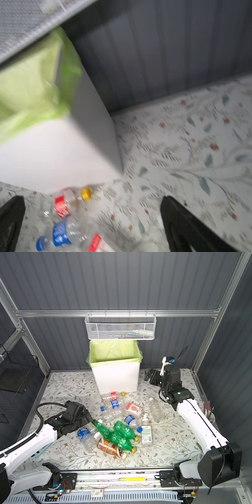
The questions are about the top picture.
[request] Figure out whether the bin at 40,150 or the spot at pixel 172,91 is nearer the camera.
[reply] The bin at 40,150 is closer.
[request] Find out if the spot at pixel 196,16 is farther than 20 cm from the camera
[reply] yes
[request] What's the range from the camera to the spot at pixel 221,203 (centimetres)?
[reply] Approximately 33.3 cm.
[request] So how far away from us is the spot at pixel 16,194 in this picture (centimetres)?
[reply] Around 47.5 cm.
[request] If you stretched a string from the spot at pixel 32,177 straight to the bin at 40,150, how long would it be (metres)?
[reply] Around 0.130 m.
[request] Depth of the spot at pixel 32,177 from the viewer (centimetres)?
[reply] About 29.5 cm.
